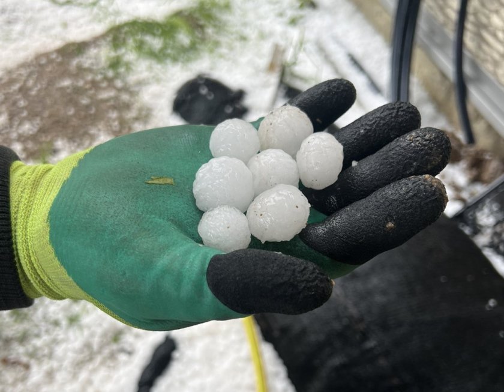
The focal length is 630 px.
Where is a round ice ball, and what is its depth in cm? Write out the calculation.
Pixel: (278, 214)
Opposite edges: (250, 230), (306, 198)
Span in pixels = √((306 − 250)² + (230 − 198)²) = 64 px
Physical span ≈ 3.1 cm
Depth = focal length × physical span ÷ span in pixels = 630 × 3.1 ÷ 64 = 30.5 cm
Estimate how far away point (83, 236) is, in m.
0.30
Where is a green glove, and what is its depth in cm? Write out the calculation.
Pixel: (160, 236)
Opposite edges: (16, 245), (442, 200)
Span in pixels = √((442 − 16)² + (245 − 200)²) = 428 px
Physical span ≈ 20.2 cm
Depth = focal length × physical span ÷ span in pixels = 630 × 20.2 ÷ 428 = 29.7 cm
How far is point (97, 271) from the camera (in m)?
0.29
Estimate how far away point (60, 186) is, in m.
0.32
